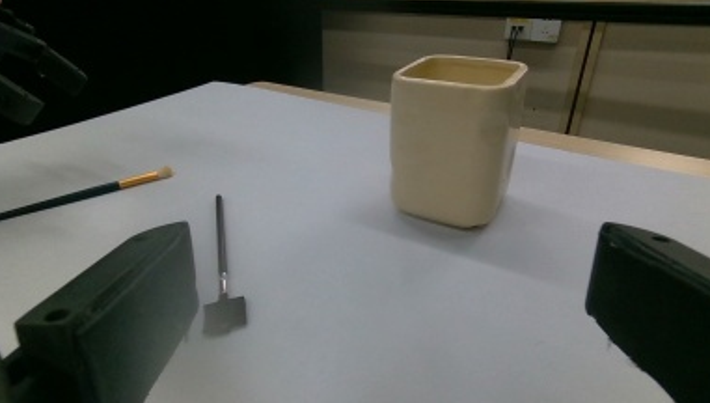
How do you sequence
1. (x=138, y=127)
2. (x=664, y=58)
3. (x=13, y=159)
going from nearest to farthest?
1. (x=13, y=159)
2. (x=138, y=127)
3. (x=664, y=58)

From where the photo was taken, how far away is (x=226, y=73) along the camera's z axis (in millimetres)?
1198

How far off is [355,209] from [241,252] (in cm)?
9.9

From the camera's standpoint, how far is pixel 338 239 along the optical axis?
30.3 cm

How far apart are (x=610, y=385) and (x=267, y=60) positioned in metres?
1.316

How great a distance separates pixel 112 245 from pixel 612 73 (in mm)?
1459

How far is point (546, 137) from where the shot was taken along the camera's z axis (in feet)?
1.663

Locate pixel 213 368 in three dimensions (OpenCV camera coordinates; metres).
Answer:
(-0.074, 0.088, 0.209)

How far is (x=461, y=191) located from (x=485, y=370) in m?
0.123

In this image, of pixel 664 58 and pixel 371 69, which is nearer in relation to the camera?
pixel 664 58

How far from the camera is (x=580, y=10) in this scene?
947mm

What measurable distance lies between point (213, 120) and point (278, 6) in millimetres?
909

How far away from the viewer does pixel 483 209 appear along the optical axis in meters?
0.292

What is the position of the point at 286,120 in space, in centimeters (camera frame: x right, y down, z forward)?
(-9.1, -10.7, 53.4)

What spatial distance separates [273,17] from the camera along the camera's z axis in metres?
1.288

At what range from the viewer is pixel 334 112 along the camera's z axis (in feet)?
1.805

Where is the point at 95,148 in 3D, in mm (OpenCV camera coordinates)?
(-309, -63, 479)

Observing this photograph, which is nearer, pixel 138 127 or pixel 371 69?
pixel 138 127

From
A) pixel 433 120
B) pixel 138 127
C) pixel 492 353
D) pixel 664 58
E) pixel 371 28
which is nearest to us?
pixel 492 353

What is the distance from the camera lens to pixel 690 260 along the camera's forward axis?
71 millimetres

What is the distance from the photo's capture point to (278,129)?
1.654 feet

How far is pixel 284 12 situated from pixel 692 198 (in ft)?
4.154

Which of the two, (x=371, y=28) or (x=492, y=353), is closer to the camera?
(x=492, y=353)
